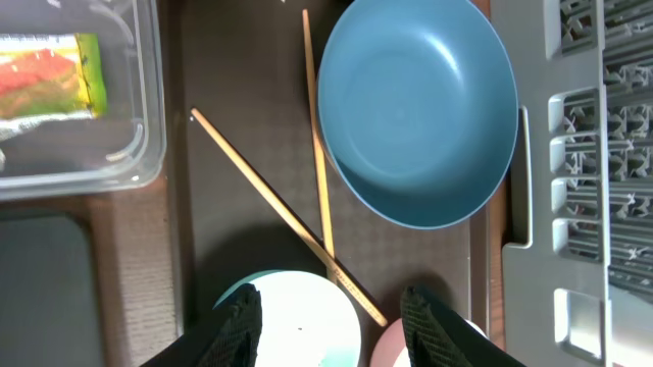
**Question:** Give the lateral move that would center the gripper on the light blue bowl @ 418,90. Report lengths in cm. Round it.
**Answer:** Right 9 cm

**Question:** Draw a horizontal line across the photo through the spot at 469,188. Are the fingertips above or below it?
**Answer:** Below

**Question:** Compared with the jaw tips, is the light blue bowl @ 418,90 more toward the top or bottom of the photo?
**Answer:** Top

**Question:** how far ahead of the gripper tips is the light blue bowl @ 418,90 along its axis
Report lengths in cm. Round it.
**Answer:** 26 cm

